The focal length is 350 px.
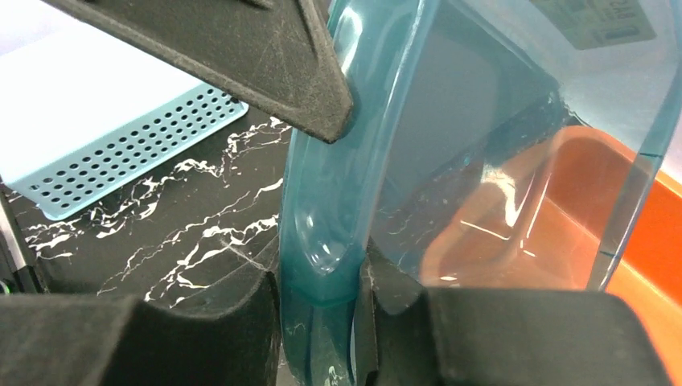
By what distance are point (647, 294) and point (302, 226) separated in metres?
0.49

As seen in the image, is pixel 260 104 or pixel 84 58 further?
pixel 84 58

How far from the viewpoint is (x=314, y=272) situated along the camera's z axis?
101 millimetres

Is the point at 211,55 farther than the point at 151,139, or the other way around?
the point at 151,139

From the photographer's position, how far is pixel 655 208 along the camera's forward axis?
0.38m

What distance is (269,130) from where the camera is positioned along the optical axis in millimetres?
496

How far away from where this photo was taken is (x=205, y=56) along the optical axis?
8.3 cm

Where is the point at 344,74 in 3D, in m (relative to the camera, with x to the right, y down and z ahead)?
(0.001, -0.033, 0.093)

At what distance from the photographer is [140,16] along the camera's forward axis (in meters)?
0.08

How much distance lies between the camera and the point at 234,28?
0.272 ft

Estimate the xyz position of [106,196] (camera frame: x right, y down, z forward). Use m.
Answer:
(-0.306, 0.000, 0.449)

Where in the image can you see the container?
[450,145]

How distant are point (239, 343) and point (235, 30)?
70 mm

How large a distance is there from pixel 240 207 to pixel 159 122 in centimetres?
14.4

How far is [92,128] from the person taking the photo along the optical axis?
394 millimetres

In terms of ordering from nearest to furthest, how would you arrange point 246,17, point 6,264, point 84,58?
point 246,17, point 6,264, point 84,58

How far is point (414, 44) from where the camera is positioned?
0.285ft
